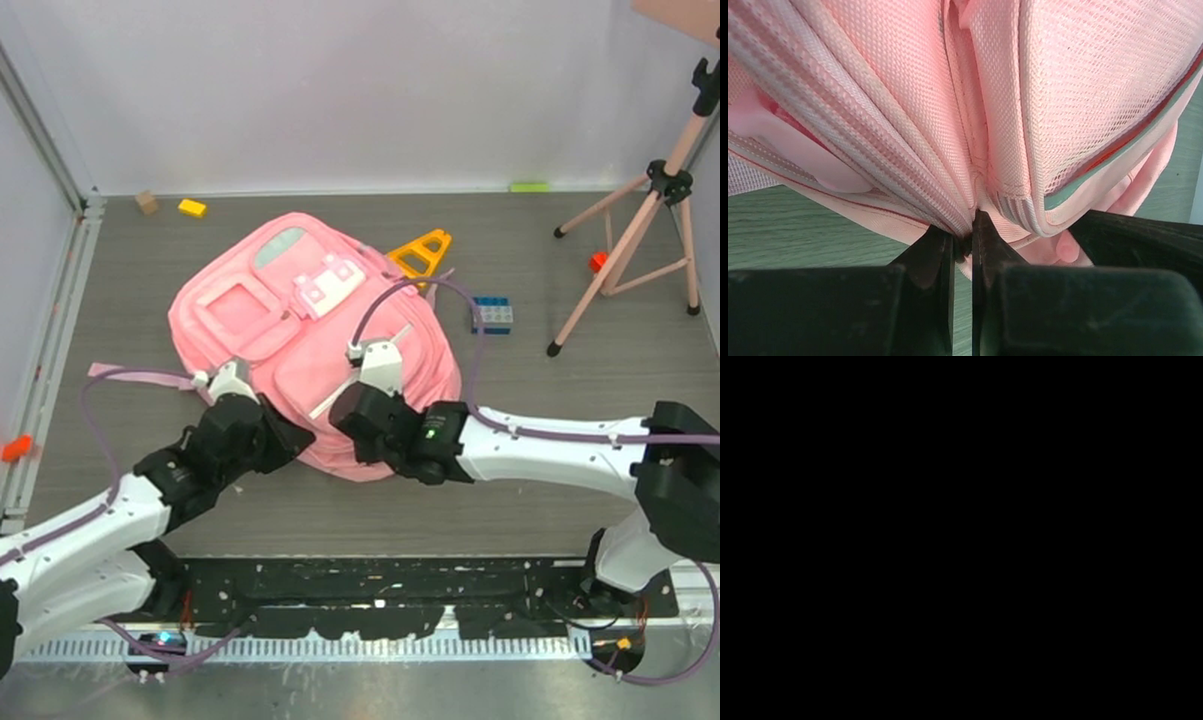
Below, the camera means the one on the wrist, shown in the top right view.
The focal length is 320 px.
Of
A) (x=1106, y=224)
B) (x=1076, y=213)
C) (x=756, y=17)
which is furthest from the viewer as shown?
(x=1106, y=224)

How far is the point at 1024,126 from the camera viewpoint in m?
0.09

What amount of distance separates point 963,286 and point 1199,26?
0.21 metres

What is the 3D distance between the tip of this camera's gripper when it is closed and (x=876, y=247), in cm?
7.4

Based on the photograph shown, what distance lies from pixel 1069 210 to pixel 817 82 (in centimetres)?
10.8

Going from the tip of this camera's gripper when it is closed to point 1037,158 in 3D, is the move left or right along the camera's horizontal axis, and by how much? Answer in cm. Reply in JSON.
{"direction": "right", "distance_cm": 2.5}

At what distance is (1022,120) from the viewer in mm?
91

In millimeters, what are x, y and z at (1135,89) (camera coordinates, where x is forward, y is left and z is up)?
(120, -64, 34)

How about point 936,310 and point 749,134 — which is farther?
point 749,134

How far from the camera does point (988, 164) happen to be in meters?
0.11

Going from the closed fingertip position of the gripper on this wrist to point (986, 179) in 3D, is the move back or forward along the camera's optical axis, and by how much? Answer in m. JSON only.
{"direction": "back", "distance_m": 0.036}

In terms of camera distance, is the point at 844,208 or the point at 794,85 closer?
the point at 794,85

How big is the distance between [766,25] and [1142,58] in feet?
0.37

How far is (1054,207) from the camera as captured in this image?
0.13 metres

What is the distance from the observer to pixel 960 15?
0.255ft

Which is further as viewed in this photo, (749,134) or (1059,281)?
(749,134)

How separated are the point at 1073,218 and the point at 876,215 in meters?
0.09

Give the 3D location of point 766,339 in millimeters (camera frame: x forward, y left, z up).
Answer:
(30, 19, -15)

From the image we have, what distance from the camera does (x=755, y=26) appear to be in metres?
0.06

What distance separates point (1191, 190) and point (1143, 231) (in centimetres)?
58.5

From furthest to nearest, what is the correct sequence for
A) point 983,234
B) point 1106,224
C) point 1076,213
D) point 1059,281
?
point 1106,224 → point 1076,213 → point 983,234 → point 1059,281

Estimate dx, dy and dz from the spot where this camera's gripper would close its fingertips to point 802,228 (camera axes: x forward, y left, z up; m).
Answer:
(0.017, 0.083, -0.007)

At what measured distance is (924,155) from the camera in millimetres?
90

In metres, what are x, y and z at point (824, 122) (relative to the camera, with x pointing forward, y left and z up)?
(0.075, 0.033, 0.013)

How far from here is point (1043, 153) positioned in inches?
4.03

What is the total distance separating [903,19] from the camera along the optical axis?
0.237 feet

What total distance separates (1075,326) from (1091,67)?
0.09 m
